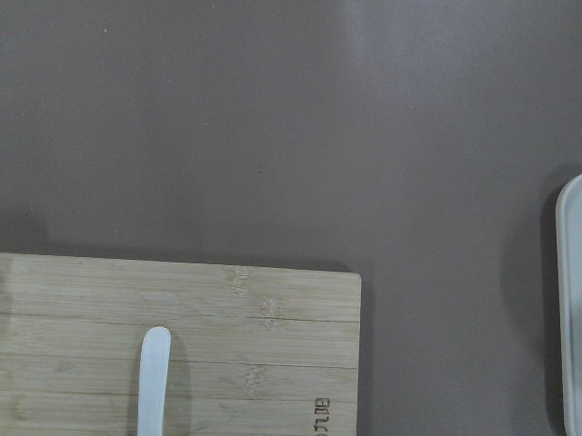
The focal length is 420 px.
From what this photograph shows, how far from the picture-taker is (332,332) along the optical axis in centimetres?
28.7

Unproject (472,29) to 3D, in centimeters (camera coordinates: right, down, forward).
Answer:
(14.5, -15.3, 33.8)

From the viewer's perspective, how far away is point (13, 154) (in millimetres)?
294

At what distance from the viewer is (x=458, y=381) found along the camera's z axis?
308mm

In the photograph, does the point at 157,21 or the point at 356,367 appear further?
the point at 157,21

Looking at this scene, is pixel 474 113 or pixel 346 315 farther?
pixel 474 113

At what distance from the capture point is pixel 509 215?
1.067ft

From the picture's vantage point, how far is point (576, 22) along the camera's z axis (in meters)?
0.349

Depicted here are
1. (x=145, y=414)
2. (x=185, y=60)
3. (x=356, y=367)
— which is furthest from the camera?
(x=185, y=60)

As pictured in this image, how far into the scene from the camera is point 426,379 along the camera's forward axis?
306 mm

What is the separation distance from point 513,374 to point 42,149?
37.7 centimetres

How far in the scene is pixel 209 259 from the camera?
30.0cm

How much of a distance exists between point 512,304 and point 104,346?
11.46 inches

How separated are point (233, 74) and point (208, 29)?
3.9 centimetres

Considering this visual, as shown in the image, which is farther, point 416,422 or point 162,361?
point 416,422

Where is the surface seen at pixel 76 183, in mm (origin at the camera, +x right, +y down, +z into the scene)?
(-150, -26, 296)

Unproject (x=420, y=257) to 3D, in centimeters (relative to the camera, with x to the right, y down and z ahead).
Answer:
(9.6, 2.8, 31.5)

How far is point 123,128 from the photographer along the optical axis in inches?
11.94

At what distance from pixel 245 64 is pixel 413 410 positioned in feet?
0.922

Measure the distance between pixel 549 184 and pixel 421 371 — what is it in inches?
6.97

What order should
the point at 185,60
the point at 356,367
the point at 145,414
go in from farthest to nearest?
the point at 185,60, the point at 356,367, the point at 145,414

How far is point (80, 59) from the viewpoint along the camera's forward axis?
305mm

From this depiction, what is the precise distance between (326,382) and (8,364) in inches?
8.01
